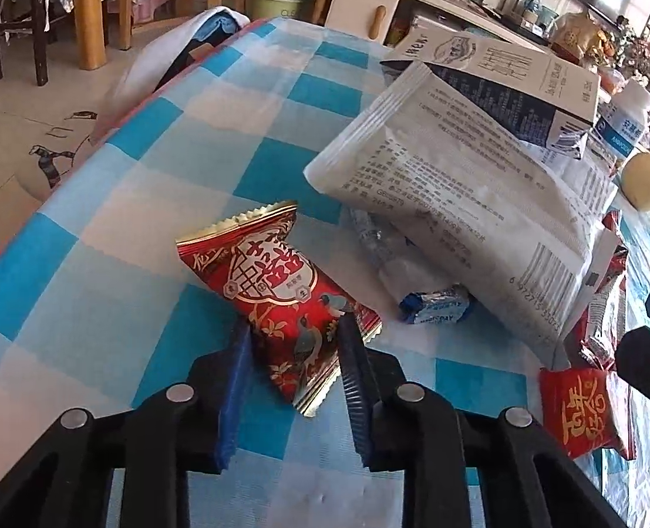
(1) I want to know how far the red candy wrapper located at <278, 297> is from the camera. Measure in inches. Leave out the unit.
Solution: 4.8
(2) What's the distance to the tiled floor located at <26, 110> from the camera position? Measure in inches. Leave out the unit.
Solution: 30.9
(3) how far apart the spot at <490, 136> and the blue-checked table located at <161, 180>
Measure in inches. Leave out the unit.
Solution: 6.3
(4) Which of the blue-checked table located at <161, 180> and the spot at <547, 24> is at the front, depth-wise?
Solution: blue-checked table located at <161, 180>
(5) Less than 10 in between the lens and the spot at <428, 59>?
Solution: Yep.
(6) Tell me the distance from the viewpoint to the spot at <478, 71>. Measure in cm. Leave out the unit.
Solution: 15.5
